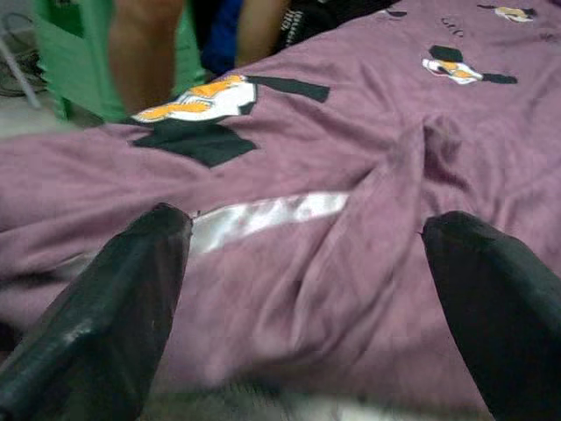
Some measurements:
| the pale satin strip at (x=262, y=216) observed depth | 16.5 cm |
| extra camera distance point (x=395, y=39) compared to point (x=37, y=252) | 43.0 cm |
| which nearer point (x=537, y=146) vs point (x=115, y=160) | Point (x=115, y=160) |
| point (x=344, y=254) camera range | 15.1 cm |
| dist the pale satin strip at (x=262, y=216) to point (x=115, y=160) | 13.0 cm |
